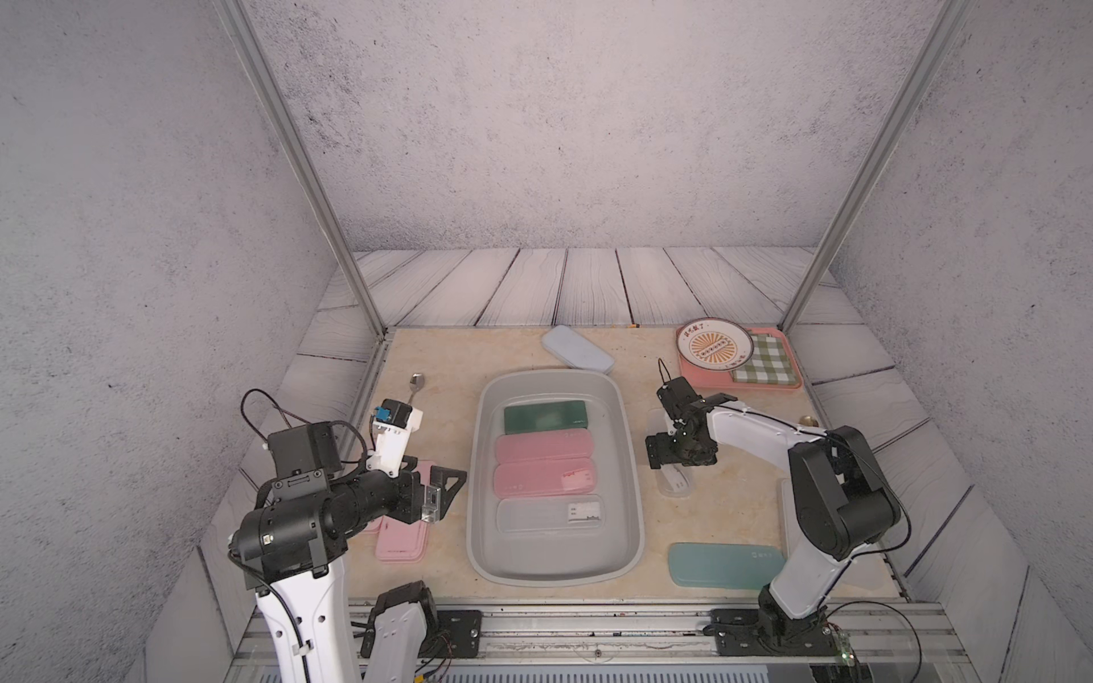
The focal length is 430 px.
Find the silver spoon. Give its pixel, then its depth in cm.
(416, 379), 110.1 cm
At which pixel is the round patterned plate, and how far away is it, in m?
(707, 344), 1.178 m
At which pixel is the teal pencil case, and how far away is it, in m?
(700, 565), 0.829 m
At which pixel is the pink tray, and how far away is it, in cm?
(772, 357), 114.9 cm
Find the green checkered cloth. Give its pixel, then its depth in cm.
(769, 362), 113.1 cm
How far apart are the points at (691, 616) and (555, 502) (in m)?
0.318
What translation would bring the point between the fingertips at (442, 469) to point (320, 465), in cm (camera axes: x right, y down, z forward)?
-8.3, -4.8, -17.1
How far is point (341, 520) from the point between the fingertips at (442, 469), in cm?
21.6
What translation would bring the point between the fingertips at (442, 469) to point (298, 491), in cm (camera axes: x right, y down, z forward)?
-9.4, -2.8, -19.3
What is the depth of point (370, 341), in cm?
125.8
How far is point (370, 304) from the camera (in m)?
1.183
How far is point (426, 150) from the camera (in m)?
0.897
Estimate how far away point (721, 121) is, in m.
0.857
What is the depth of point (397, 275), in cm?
113.8
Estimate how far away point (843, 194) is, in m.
0.966
